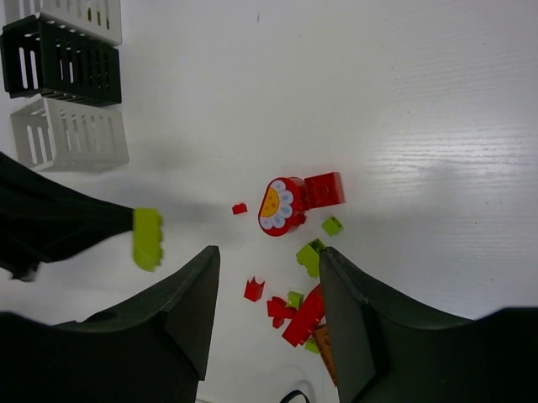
For someone being photographed and looking back at this camera, is the white container near 62,136 on their left or right? Answer in JSON.
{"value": "right"}
Is the white container near 62,136 closer to the right or left edge of the photo? Answer in JSON.
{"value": "left"}
